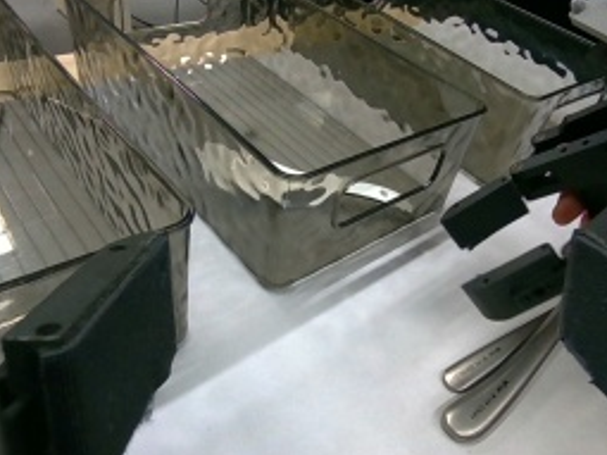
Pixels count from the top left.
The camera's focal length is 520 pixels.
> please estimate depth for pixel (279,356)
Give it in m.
0.246 meters
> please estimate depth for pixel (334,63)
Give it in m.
0.392 meters
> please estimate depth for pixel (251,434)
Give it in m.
0.216 meters
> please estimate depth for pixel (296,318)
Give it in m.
0.263 meters
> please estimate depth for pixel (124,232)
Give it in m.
0.273 meters
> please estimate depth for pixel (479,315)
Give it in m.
0.281 meters
